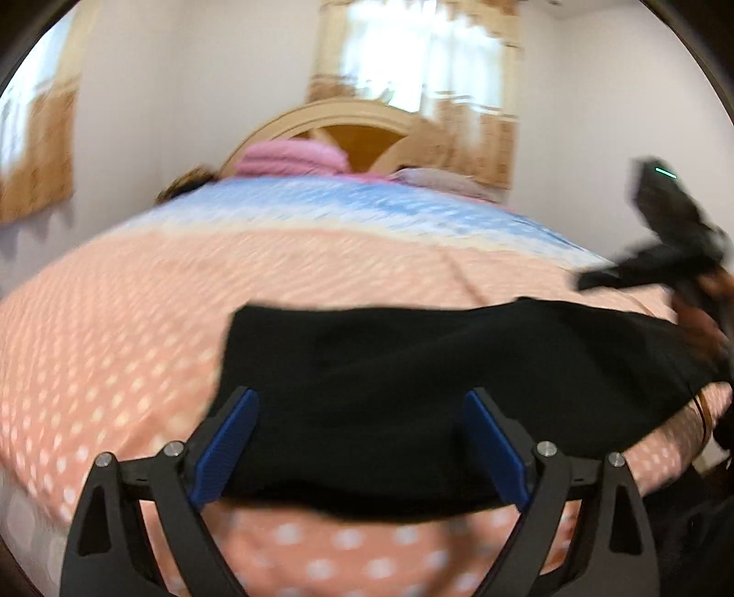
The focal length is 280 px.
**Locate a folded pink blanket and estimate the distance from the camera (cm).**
column 291, row 158, 127 cm

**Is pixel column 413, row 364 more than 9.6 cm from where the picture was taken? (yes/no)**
Yes.

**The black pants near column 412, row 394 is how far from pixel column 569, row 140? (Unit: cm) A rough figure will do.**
247 cm

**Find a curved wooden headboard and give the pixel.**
column 362, row 124

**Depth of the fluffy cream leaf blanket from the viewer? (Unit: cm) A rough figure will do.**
No fluffy cream leaf blanket in view, so I can't say.

